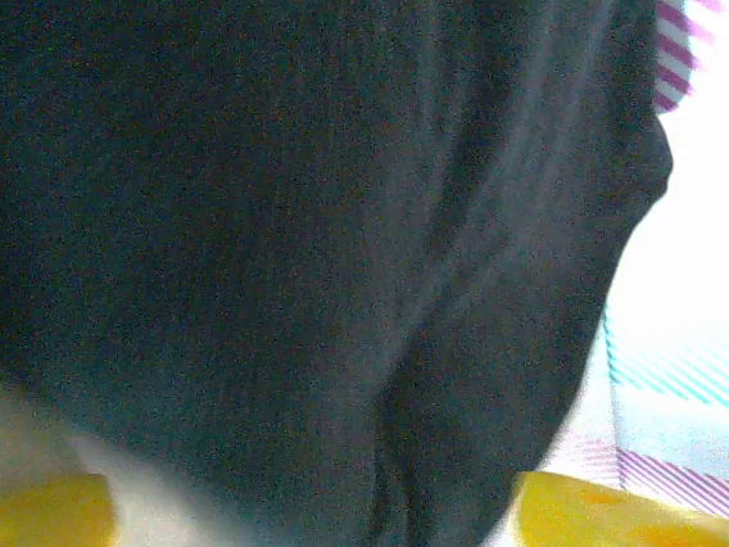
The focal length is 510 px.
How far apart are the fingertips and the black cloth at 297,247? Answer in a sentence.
The Euclidean distance from the gripper fingertips to the black cloth at 297,247 is 5 cm.
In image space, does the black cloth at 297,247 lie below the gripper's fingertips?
No.
